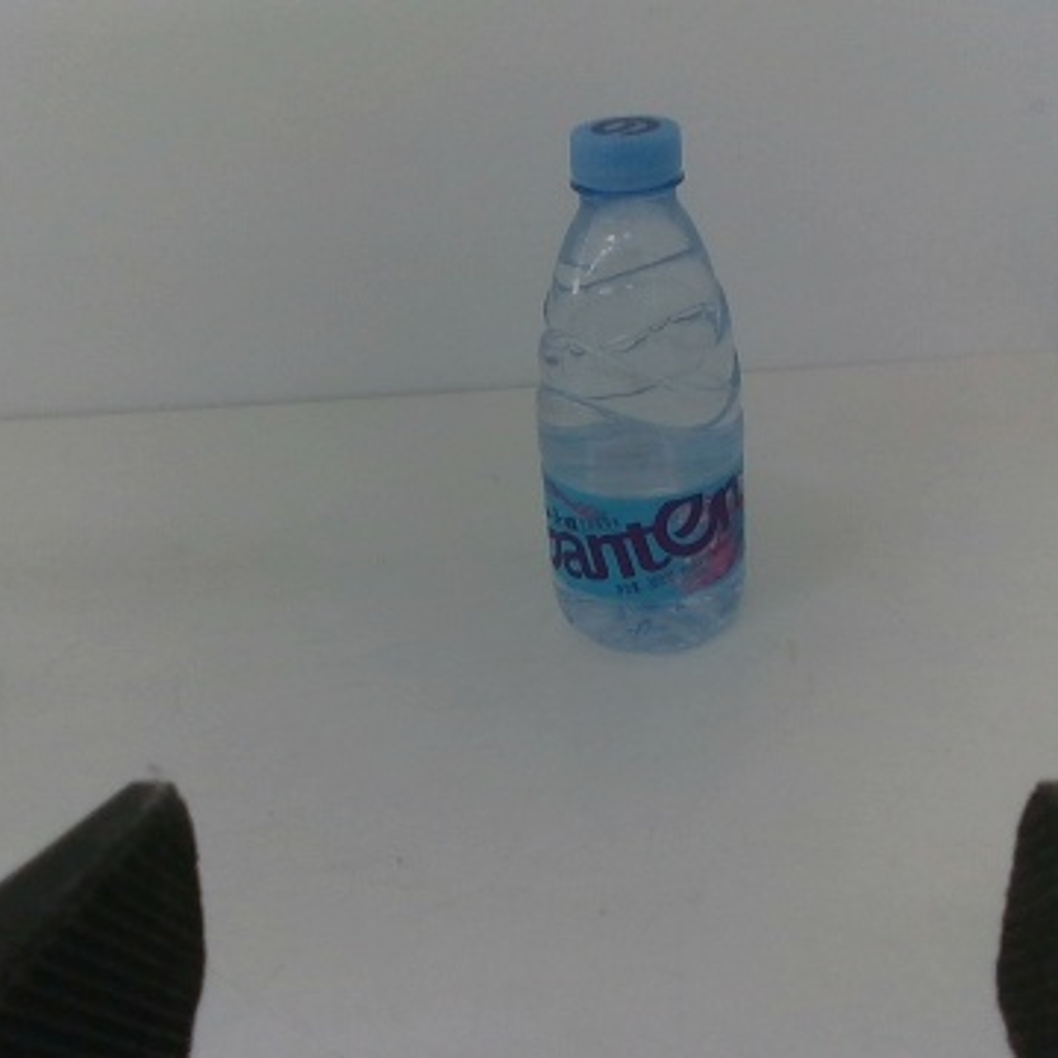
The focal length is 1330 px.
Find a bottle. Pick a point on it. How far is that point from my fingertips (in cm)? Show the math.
Where the fingertips would meet: at (605, 880), depth ≈ 11.9 cm
Bottle: at (639, 368), depth ≈ 39.0 cm
Forward = object depth − fingertip depth = 39.0 − 11.9 = 27.1 cm
Right of the fingertips ≈ 2.5 cm
Down from the fingertips ≈ -7.8 cm
Straight-line distance = √(forward² + right² + down²) = √(27.1² + 2.5² + (-7.8)²) = 28.3 cm
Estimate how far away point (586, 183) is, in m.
0.377
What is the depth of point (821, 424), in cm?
58.2
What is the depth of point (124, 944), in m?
0.100
